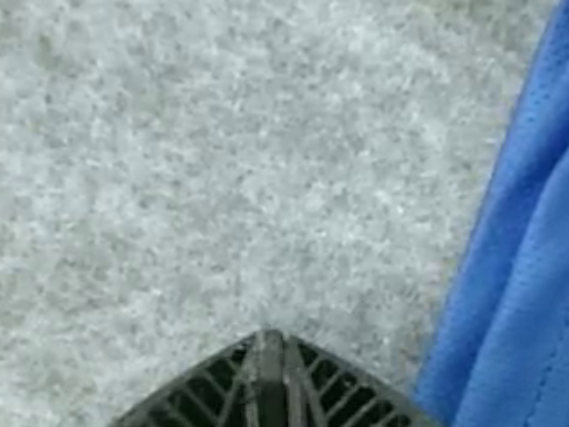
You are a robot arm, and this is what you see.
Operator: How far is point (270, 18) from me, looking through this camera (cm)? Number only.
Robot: 12.2
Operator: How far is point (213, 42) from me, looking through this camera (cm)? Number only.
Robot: 12.3
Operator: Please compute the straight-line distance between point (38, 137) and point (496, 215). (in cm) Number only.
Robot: 6.9
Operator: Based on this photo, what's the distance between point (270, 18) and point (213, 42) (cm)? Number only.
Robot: 0.9
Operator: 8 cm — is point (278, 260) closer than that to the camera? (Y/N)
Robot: N
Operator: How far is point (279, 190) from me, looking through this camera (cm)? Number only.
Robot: 12.4
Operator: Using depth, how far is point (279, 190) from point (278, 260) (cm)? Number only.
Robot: 1.1
